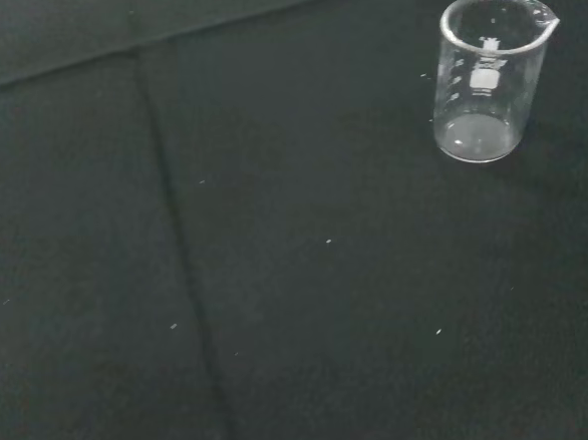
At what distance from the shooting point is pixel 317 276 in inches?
12.70

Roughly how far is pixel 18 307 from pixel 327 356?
0.168 m

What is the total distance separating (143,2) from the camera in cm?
50.8

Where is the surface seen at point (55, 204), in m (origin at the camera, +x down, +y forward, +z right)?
(-0.009, 0.373, -0.144)

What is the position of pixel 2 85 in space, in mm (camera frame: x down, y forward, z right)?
(-99, 455, -215)

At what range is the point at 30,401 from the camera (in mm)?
293

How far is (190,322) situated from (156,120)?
0.530ft

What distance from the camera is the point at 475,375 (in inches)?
11.06

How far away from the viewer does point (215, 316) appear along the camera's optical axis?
1.027 ft

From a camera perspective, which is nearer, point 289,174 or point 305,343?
point 305,343

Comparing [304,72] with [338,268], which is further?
[304,72]

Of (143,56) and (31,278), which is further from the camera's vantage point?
(143,56)

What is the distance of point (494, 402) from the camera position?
10.74 inches

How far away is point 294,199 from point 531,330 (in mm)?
144

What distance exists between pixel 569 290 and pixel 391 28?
0.784 ft

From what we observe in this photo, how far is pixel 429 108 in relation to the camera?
39.5 centimetres

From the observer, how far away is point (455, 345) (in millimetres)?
291
